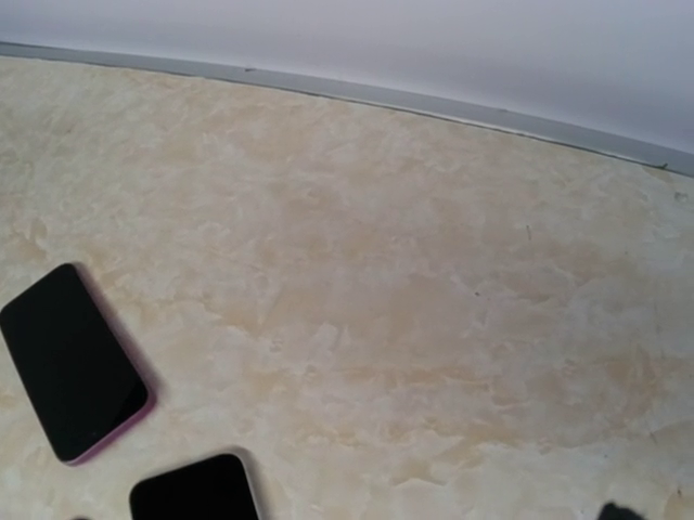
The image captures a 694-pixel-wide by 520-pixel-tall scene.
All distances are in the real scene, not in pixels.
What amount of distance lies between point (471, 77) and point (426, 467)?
30.1cm

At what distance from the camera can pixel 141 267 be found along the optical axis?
383mm

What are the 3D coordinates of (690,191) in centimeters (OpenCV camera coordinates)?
(25.2, -5.0, 35.8)

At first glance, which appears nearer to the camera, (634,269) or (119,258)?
(634,269)

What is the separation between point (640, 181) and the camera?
36.9 cm

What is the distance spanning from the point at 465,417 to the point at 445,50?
279 mm

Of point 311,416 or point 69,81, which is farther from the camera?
point 69,81

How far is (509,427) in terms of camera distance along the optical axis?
28.8cm

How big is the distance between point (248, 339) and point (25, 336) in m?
0.164

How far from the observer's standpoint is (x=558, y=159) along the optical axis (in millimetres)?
389

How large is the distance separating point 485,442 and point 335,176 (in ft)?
0.712

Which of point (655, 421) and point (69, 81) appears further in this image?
point (69, 81)

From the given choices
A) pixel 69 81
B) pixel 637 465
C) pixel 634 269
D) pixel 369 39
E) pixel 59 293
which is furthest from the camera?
pixel 69 81

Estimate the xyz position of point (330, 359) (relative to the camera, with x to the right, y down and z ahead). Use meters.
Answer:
(-0.007, 0.058, 0.325)

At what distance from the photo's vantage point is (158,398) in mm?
324

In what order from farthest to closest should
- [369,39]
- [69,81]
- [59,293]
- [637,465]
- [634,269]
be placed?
[69,81]
[369,39]
[59,293]
[634,269]
[637,465]

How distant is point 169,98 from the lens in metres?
0.489

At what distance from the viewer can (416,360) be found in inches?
12.50

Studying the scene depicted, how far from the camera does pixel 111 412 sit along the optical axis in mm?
312

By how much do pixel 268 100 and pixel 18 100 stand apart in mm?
295

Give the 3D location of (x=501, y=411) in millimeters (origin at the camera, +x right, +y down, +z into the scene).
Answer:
(88, 83, 293)

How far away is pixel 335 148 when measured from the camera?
1.385 feet

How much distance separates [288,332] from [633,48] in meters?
0.304
